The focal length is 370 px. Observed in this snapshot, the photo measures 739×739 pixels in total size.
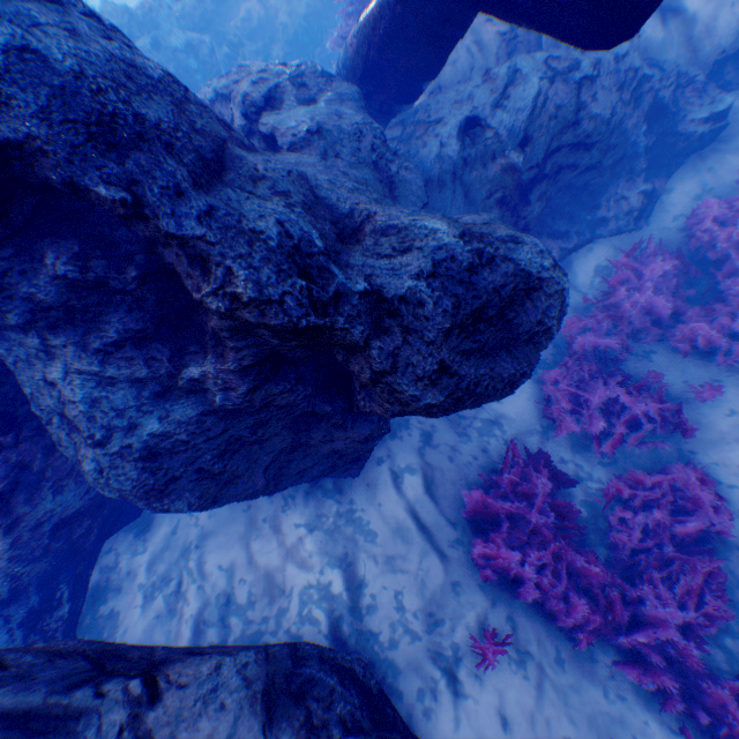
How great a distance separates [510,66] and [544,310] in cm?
467

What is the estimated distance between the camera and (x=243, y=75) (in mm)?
6504

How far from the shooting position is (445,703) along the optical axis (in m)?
3.94

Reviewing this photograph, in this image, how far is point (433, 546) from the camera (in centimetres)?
505

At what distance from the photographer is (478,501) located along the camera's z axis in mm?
5164

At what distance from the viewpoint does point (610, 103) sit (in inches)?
233

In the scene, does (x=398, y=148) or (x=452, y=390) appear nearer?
(x=452, y=390)

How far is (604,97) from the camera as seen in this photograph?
19.0 ft

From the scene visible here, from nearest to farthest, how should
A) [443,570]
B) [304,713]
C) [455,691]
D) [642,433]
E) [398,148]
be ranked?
1. [304,713]
2. [455,691]
3. [443,570]
4. [642,433]
5. [398,148]

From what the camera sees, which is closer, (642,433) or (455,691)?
(455,691)

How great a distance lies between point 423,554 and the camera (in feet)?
16.3

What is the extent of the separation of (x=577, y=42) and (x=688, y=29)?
543 centimetres

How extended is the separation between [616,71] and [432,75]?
3.04 meters

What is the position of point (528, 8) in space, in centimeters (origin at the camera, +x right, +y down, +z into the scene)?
(153, -348, 356)

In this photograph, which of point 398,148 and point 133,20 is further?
point 133,20

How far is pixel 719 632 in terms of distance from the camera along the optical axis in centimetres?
460

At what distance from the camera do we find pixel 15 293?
321cm

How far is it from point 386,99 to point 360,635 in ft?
26.1

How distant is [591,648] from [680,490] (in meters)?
2.50

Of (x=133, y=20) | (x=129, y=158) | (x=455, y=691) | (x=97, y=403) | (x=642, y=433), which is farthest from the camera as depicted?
(x=133, y=20)

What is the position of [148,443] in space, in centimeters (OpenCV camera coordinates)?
(-225, 76, 376)

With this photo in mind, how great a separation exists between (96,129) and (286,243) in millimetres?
1481

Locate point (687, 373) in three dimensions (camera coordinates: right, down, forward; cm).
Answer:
(533, 7, 619)
